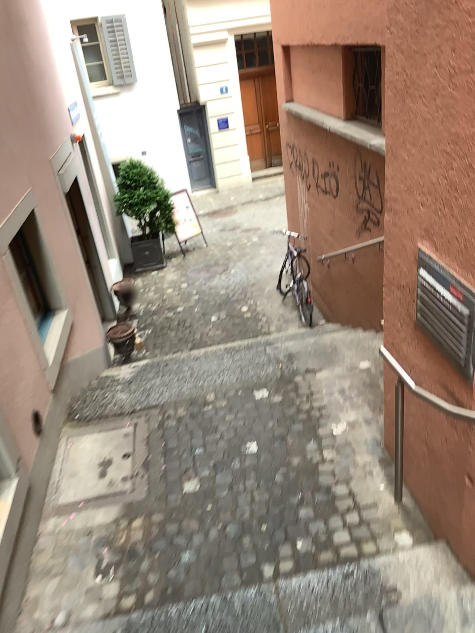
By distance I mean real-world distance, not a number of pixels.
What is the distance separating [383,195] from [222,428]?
1.99m

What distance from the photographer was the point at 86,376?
474 centimetres

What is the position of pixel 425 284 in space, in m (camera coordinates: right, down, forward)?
(0.77, -0.10, 2.15)

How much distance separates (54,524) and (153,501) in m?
0.58

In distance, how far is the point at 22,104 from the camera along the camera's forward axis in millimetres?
4496

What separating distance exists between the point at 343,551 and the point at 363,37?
139 inches

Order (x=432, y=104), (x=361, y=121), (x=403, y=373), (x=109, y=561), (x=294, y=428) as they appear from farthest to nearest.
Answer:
1. (x=361, y=121)
2. (x=294, y=428)
3. (x=109, y=561)
4. (x=403, y=373)
5. (x=432, y=104)

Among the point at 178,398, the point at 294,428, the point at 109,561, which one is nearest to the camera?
the point at 109,561

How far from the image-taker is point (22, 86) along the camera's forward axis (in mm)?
4680

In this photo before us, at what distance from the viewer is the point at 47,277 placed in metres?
4.42

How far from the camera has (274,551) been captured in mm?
2711

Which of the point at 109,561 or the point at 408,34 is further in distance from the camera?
the point at 109,561

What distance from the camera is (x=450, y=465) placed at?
2.28m

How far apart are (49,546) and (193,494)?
2.76 feet

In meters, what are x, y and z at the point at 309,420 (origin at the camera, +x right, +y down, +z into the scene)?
(0.50, 0.77, 3.67)

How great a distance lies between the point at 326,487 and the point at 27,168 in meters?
3.40

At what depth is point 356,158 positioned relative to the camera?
466 cm

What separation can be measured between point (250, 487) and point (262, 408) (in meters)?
0.81

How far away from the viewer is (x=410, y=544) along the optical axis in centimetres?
260

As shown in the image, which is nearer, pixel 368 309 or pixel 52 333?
pixel 52 333

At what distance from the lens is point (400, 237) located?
2.45 metres

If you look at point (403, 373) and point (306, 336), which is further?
point (306, 336)

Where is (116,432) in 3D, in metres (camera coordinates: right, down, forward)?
(-0.88, 0.90, 3.86)
